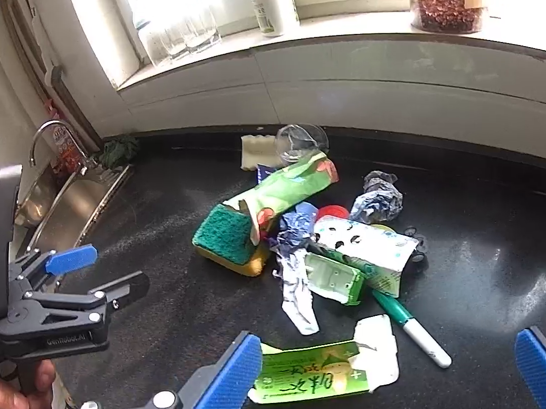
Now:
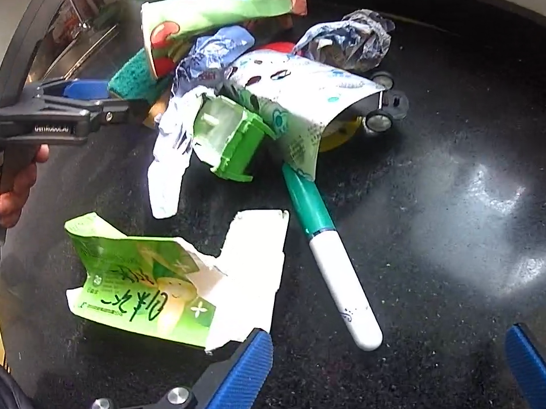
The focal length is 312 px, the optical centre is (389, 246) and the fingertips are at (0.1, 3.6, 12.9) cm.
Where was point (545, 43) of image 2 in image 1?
[490, 165]
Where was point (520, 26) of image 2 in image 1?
[472, 158]
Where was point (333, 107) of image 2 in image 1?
[401, 260]
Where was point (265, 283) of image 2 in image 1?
[387, 353]
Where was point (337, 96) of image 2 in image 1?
[399, 252]
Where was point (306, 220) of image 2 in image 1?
[398, 317]
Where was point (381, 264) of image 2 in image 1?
[438, 327]
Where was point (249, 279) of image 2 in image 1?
[379, 352]
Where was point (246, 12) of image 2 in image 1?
[307, 190]
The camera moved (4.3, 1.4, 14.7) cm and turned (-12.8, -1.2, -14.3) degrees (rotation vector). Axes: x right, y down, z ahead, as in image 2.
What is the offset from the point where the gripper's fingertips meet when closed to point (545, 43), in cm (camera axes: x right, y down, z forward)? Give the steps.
Same point in image 1: (490, 165)
Lens distortion: too large to triangulate
Depth ≈ 17.3 cm
Right of the camera ≈ 11.5 cm
Down from the camera ≈ -15.1 cm
Offset = (right, down, depth) − fingertips = (11.5, -15.1, 17.3) − (0.1, 3.6, 12.9) = (11.4, -18.7, 4.4) cm
Between the fingers? no
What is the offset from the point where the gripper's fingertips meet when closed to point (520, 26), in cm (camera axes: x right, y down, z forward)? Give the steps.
Same point in image 1: (472, 158)
Lens distortion: too large to triangulate
Depth ≈ 17.2 cm
Right of the camera ≈ 9.7 cm
Down from the camera ≈ -16.3 cm
Offset = (right, down, depth) − fingertips = (9.7, -16.3, 17.2) − (0.1, 3.6, 12.9) = (9.6, -19.9, 4.3) cm
Between the fingers? no
